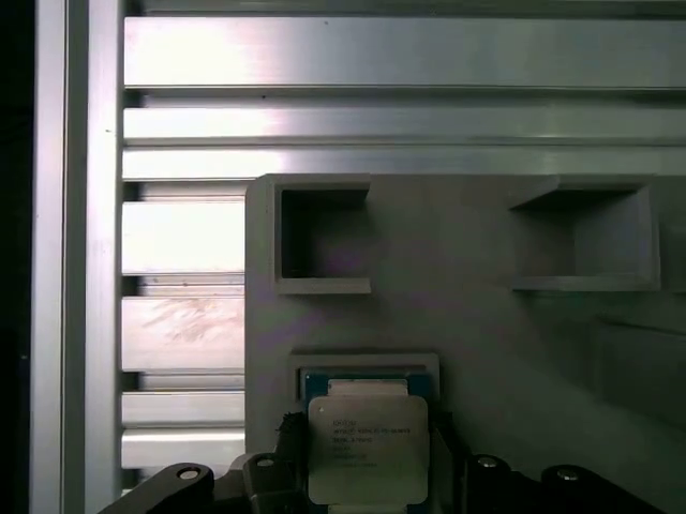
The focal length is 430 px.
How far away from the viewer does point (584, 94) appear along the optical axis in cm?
18.4

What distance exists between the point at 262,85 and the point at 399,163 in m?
0.067

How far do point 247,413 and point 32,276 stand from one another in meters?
0.107

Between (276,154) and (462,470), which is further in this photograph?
(276,154)

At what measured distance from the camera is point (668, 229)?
0.176 metres

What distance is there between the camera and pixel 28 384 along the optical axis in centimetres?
17.7

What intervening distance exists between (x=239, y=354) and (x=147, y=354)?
3.9 cm

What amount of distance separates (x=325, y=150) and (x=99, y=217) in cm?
9.9

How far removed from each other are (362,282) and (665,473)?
15.5 centimetres

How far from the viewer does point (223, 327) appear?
17.7cm

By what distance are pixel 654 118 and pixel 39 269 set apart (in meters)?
0.272

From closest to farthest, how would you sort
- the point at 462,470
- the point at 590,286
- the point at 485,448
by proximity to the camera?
the point at 462,470 → the point at 590,286 → the point at 485,448

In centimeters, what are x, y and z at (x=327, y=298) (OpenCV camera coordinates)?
(-0.6, 1.4, 17.3)

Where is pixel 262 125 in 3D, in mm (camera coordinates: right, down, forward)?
(-34, -59, 181)

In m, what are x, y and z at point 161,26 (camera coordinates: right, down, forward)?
(-0.077, -0.102, 0.180)

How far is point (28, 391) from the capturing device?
0.177 meters

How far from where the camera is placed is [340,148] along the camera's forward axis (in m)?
0.181

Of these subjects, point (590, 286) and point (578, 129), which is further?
point (578, 129)

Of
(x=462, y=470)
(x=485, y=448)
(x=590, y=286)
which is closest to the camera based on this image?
(x=462, y=470)

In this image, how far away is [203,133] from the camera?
181 millimetres

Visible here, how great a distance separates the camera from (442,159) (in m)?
0.181

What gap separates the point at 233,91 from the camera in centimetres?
18.2
